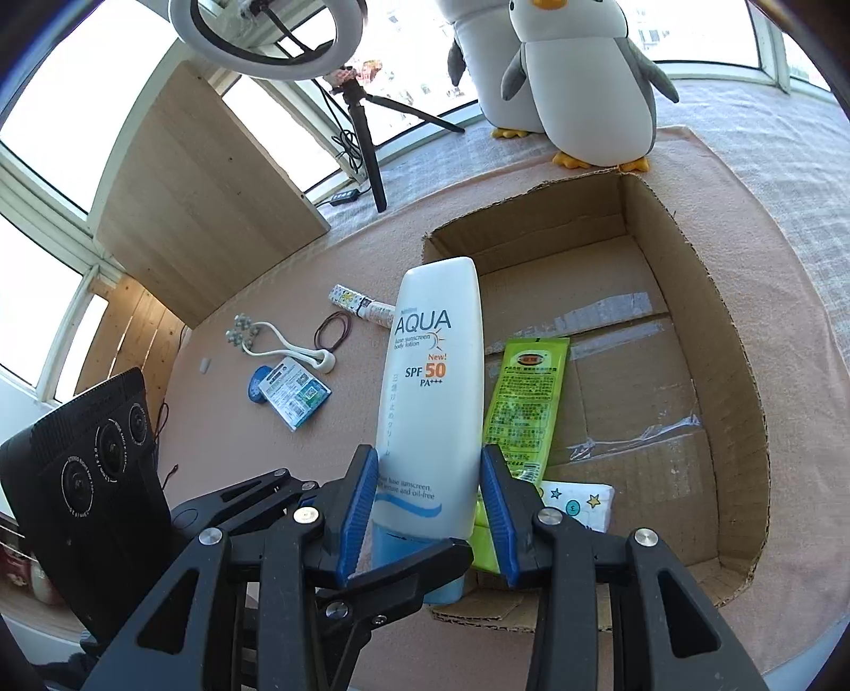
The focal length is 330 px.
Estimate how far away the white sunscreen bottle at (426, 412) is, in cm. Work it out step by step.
Actual size ≈ 4.0 cm
Opposite edges: (379, 409), (482, 416)
Size in pixels = sqrt((482 - 379)^2 + (416 - 409)^2) = 103 px
Depth = focal length * actual size / size in pixels = 330 * 4.0 / 103 = 12.8 cm
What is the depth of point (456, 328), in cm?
12.4
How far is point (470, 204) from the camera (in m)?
0.332
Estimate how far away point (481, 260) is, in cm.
26.0
